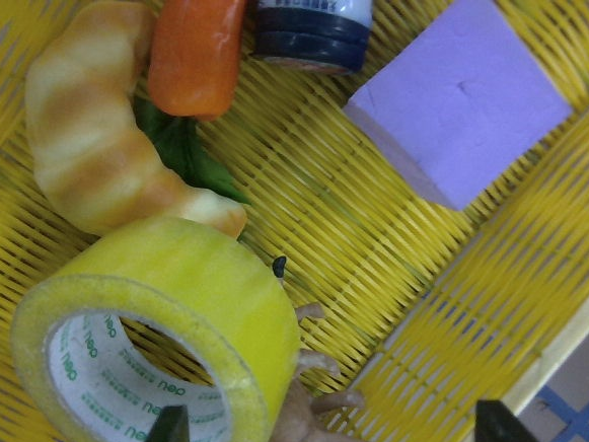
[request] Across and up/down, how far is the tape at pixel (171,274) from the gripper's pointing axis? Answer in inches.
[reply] In the end effector's frame, pointing the fingers straight at the tape at pixel (171,274) calls for a shift of 2.2 in left and 1.9 in up.
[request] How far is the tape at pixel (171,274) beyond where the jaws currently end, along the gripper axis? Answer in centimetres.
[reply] The tape at pixel (171,274): 0.9 cm.
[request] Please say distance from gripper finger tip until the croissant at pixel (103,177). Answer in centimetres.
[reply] approx 12.8 cm
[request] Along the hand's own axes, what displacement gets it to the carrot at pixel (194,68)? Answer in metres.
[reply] The gripper should go 0.053 m left, 0.127 m up and 0.042 m forward.
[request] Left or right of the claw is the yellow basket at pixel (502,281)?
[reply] Right.
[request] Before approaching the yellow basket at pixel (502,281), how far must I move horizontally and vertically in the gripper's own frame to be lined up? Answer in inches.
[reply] It's 3.5 in right and 1.3 in up.
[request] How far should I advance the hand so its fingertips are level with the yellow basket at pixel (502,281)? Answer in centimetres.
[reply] Around 7.1 cm to go.
